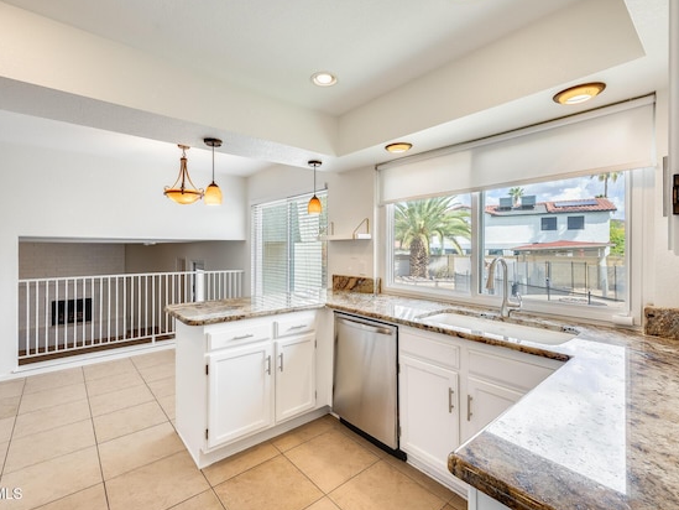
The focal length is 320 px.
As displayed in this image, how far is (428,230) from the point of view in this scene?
114 inches

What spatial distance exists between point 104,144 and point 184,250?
3.57m

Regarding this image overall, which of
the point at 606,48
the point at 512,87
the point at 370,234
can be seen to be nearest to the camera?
the point at 606,48

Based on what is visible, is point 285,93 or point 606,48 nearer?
point 606,48

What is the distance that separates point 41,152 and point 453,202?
171 inches

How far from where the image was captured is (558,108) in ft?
6.25

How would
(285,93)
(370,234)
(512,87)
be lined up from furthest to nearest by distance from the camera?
(370,234)
(285,93)
(512,87)

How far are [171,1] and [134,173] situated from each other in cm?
310

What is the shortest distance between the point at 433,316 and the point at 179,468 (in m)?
1.96

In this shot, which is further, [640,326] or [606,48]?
[640,326]

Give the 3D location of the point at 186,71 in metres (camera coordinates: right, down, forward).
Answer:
(-0.99, -1.18, 2.03)

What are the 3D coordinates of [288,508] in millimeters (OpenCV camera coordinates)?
(-280, 1383, 1751)

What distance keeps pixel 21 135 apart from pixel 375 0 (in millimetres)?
3636

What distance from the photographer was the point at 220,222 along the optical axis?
492cm

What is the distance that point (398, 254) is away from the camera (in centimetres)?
315

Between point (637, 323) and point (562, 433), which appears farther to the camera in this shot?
point (637, 323)

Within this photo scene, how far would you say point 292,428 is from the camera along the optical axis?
2521 mm

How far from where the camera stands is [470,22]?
1.68 metres

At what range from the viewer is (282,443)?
234cm

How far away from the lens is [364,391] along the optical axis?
2350 millimetres

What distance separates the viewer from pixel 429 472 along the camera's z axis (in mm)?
2019

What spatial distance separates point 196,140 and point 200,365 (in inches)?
63.8

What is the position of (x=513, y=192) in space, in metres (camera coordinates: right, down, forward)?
(1.25, -0.45, 2.35)
